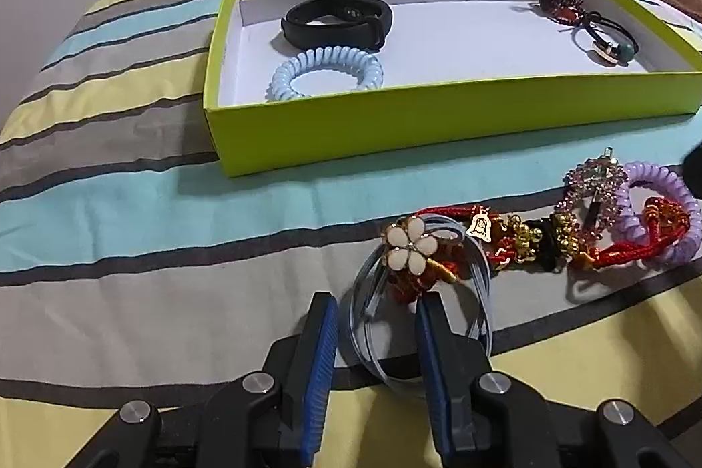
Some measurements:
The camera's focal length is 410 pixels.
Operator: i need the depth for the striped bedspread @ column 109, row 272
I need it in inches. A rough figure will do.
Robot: 5 in
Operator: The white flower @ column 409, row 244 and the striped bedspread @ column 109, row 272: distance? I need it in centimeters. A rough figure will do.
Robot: 12 cm
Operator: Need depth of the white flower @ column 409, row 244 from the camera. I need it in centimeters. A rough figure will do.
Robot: 12 cm
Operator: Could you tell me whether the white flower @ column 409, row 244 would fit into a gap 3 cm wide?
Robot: Yes
